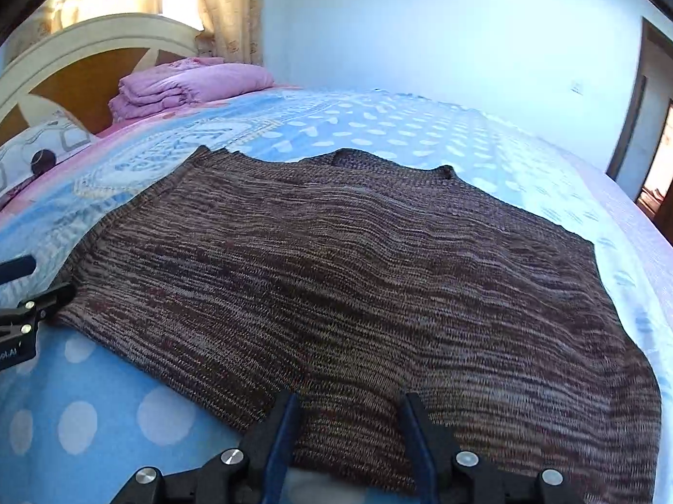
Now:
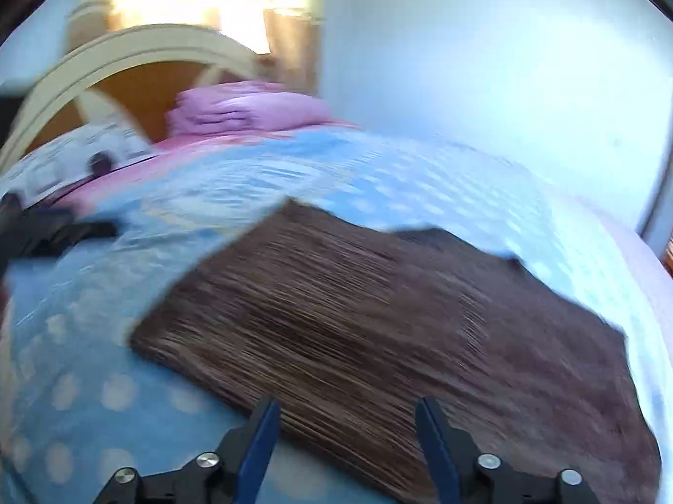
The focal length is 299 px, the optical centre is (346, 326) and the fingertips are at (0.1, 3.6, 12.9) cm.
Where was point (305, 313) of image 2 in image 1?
[186, 244]
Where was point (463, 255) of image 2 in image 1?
[380, 171]
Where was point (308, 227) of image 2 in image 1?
[212, 168]
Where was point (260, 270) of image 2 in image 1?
[155, 215]
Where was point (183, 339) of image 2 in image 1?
[81, 298]
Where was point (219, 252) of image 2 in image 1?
[121, 207]
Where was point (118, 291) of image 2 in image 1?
[40, 268]
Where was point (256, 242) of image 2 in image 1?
[158, 191]
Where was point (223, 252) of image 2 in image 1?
[124, 206]
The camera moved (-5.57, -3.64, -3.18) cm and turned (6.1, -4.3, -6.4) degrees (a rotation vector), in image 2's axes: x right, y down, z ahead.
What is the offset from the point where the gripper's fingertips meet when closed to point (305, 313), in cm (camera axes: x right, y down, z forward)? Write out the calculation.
In image 1: (186, 244)
Lens distortion: too large to triangulate
Depth ≈ 21.6 cm
Right of the camera = (x - centre x) * depth / focal length = (305 - 346) * 21.6 / 299 = -3.0 cm
Down from the camera = (y - centre y) * depth / focal length = (313 - 326) * 21.6 / 299 = -0.9 cm
Offset = (right, down, depth) - fingertips = (-3.0, -0.9, 21.6) - (0.1, 3.6, 12.9) = (-3.1, -4.5, 8.7) cm
Between the fingers? no
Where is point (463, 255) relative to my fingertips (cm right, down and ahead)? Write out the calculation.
In image 1: (380, 171)
Lens distortion: too large to triangulate
Depth ≈ 28.6 cm
Right of the camera ≈ 12.0 cm
Down from the camera ≈ -7.3 cm
Offset = (right, down, depth) - fingertips = (12.0, -7.3, 28.6) - (0.1, 3.6, 12.9) = (11.9, -10.9, 15.7) cm
Between the fingers? no
